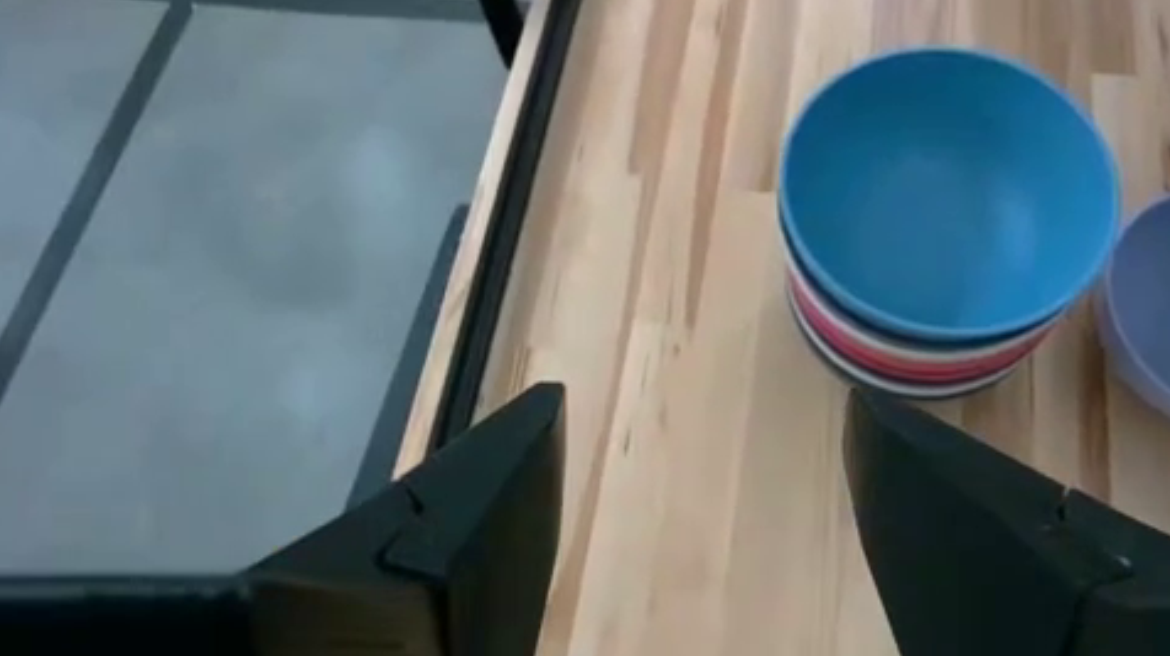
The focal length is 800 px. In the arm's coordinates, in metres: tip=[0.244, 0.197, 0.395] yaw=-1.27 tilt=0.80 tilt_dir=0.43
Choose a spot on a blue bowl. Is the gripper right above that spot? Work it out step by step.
Blue bowl: at (950, 195)
Where the gripper would land: (761, 607)
Gap right in the image: about 0.114 m
Gap up in the image: about 0.197 m
Image right, in the arm's axes = (cos(yaw), sin(yaw)) = (cos(-1.27), sin(-1.27)) = (0.296, -0.955)
Image up, in the arm's axes = (-sin(yaw), cos(yaw)) = (0.955, 0.296)
Move = gap right * image right + gap up * image up = 0.114 * (0.296, -0.955) + 0.197 * (0.955, 0.296) = (0.222, -0.051) m
Goal = tip + move = (0.244, 0.197) + (0.222, -0.051) = (0.466, 0.146) m
Length of the move = sqrt(0.222^2 + (-0.051)^2) = 0.228 m
Lined up (within 0.02 m)? 0.228 >= 0.02, so no
